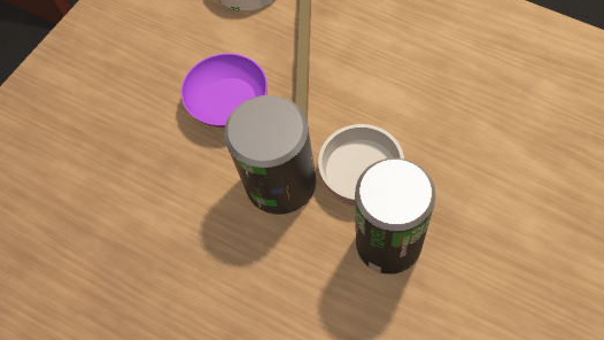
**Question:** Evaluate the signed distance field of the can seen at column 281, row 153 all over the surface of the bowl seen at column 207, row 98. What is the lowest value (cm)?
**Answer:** 3.6

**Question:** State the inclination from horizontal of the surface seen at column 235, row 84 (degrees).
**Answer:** 1

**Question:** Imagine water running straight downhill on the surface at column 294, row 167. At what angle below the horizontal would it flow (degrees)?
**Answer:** 90

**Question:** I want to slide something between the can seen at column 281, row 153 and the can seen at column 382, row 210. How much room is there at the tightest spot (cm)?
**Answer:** 6.0

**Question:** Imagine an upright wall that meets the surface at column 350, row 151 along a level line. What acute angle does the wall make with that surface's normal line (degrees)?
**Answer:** 0

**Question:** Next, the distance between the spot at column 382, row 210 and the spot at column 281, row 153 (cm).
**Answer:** 10.5

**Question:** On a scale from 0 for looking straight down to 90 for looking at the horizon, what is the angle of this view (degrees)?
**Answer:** 29

